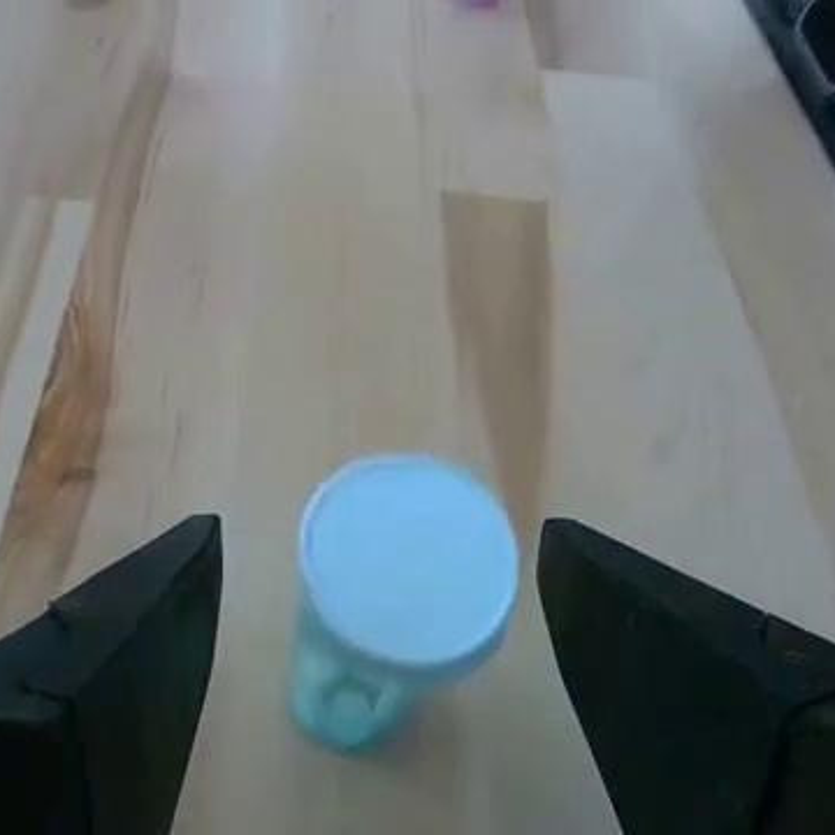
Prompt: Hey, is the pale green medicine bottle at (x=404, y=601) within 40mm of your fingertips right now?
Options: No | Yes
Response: Yes

